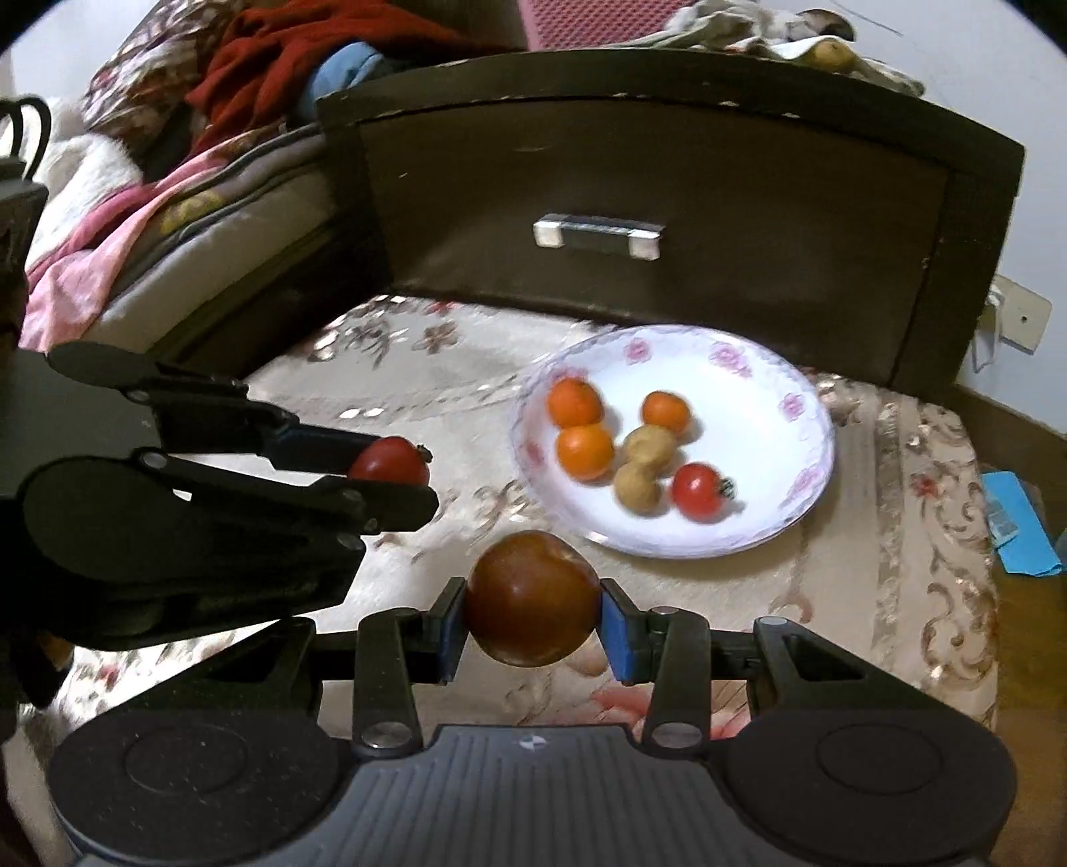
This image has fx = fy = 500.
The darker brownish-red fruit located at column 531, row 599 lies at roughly 11.7cm from the camera.
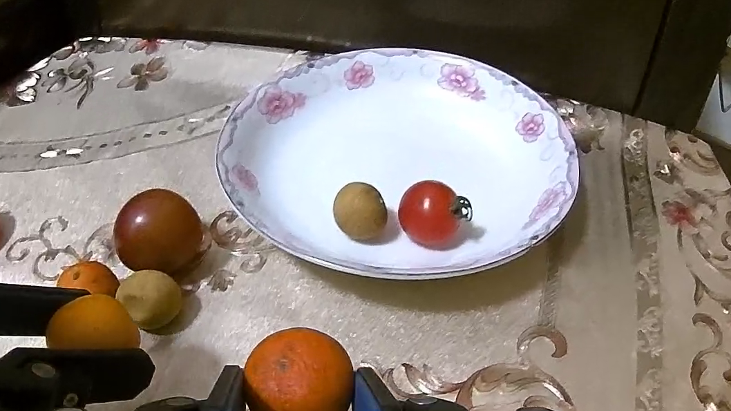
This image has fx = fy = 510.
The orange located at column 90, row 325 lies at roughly 15.8cm from the camera.
